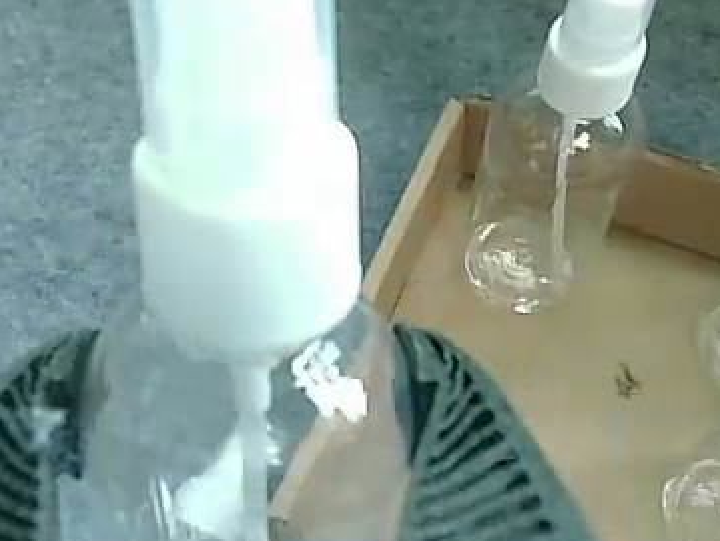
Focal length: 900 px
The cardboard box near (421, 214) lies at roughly 30 cm from the camera.
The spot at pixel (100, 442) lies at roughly 10 cm from the camera.
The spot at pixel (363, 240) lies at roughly 32 cm from the camera.
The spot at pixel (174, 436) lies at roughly 10 cm from the camera.
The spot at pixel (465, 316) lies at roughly 31 cm from the camera.
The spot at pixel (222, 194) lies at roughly 9 cm from the camera.
